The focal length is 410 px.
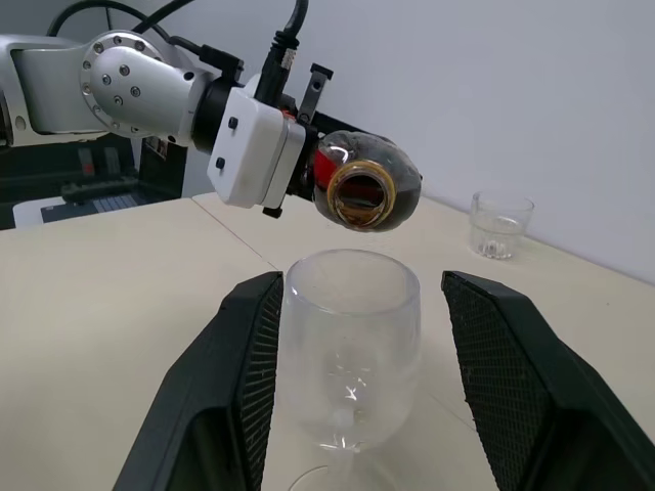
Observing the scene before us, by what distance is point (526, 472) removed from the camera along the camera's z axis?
64 mm

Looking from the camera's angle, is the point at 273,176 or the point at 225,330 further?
the point at 273,176

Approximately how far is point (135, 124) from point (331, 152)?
12.5 centimetres

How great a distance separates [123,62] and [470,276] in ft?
0.73

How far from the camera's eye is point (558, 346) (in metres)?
0.07

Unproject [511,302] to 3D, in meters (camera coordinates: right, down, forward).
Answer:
(0.036, 0.012, 0.077)

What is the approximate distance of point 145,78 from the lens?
0.747 feet

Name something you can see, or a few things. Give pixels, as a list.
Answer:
- glass [350, 358]

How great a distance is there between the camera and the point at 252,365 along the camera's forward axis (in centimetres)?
6.7

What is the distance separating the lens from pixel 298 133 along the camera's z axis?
19.5cm

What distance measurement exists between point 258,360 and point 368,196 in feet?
0.44

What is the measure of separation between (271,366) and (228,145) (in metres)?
0.14

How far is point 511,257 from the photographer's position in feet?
1.97

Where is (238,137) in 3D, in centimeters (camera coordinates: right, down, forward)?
(-3.8, -4.7, 18.8)

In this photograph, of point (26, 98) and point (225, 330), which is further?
point (26, 98)

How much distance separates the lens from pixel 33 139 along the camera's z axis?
243 mm

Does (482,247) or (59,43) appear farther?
(482,247)

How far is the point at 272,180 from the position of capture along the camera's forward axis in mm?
199
